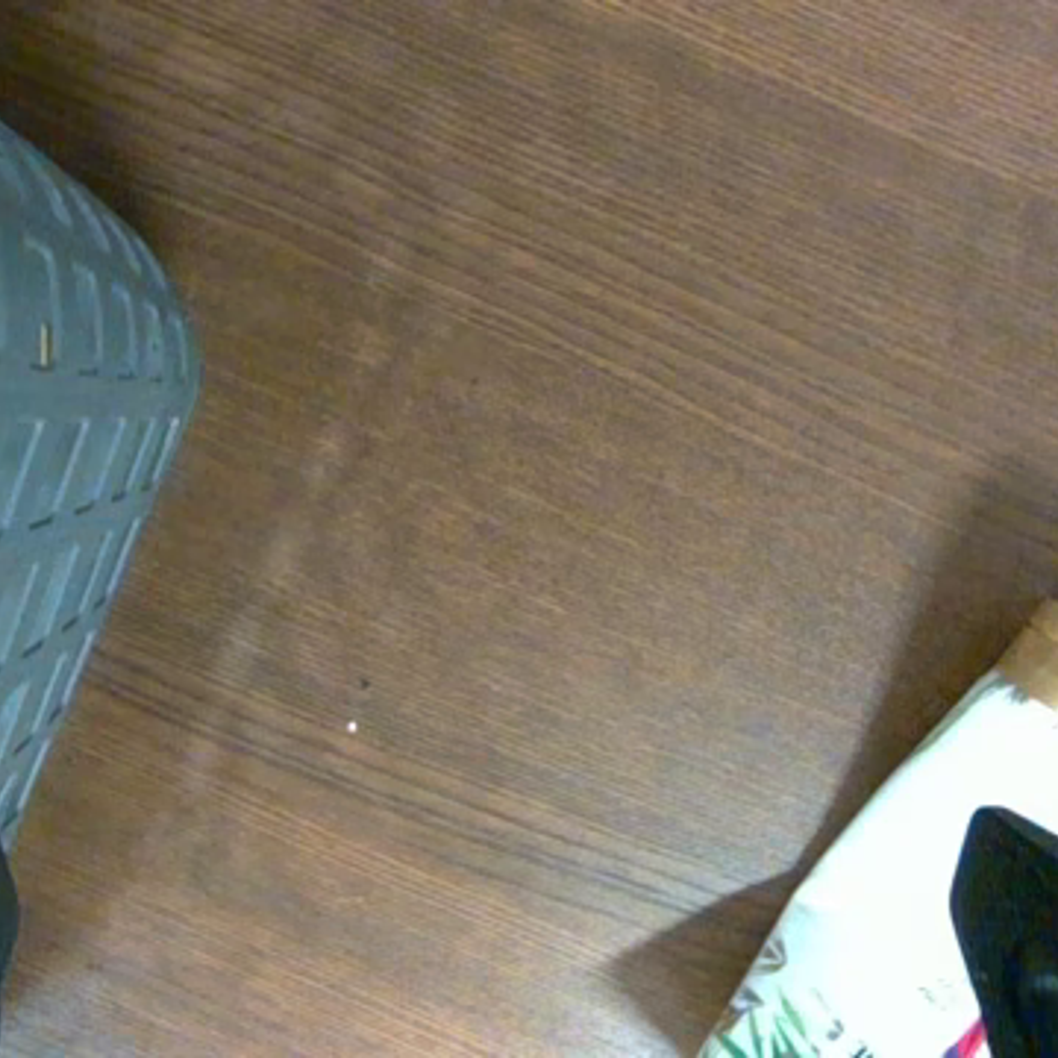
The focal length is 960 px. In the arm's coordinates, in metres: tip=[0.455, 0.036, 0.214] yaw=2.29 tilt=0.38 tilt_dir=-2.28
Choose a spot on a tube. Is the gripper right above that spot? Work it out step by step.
Tube: pixel (1047, 747)
Spot straight below the gripper: (526, 581)
Offset right in the image ≈ 0.149 m
Offset up in the image ≈ -0.040 m
Image right, in the arm's axes = (cos(yaw), sin(yaw)) = (cos(2.29), sin(2.29)) = (-0.659, 0.752)
Image up, in the arm's axes = (-sin(yaw), cos(yaw)) = (-0.752, -0.659)
Move = offset right × image right + offset up × image up = 0.149 × (-0.659, 0.752) + (-0.040) × (-0.752, -0.659) = (-0.068, 0.138) m
Target = tip + move = (0.455, 0.036) + (-0.068, 0.138) = (0.387, 0.174) m
Length of the move = √((-0.068)² + 0.138²) = 0.154 m
Lined up (within 0.02 m)? 0.154 ≥ 0.02, so no
